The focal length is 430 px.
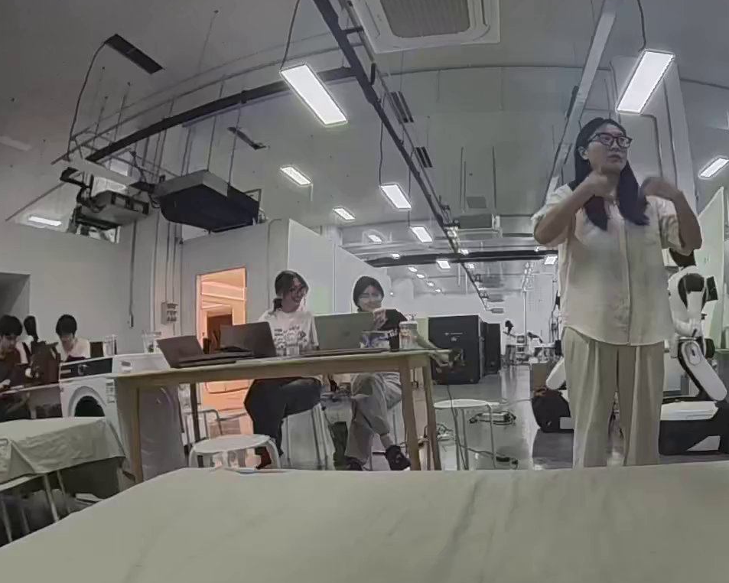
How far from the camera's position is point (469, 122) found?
22.298 feet

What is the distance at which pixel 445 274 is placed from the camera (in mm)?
8221

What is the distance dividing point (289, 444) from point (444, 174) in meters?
6.449

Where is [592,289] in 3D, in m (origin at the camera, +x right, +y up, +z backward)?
(0.736, 0.032, -1.304)

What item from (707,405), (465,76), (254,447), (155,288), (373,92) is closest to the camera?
(254,447)

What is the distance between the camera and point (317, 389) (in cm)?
285.8

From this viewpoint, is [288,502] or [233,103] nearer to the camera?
[288,502]

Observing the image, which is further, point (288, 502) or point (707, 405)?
point (707, 405)

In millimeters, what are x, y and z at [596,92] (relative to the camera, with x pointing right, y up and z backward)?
(3067, 3169, -5540)

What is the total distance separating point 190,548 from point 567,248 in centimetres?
138.3

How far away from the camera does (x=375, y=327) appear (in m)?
2.137

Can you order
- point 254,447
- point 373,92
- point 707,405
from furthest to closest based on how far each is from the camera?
1. point 373,92
2. point 707,405
3. point 254,447

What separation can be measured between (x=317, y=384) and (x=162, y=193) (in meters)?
5.003

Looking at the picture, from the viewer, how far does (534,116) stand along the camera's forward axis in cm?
633.4

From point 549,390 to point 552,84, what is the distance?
4739 millimetres

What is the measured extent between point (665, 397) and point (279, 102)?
6.473m

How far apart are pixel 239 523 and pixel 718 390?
9.756ft

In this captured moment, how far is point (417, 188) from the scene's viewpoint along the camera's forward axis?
26.114 feet

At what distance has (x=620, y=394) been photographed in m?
1.280

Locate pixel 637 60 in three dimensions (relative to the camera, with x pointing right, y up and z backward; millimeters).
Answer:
(2204, 2316, -3203)

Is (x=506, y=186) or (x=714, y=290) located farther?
(x=506, y=186)

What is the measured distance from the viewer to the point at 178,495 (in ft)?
2.808

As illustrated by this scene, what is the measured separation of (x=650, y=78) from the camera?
3.362 m
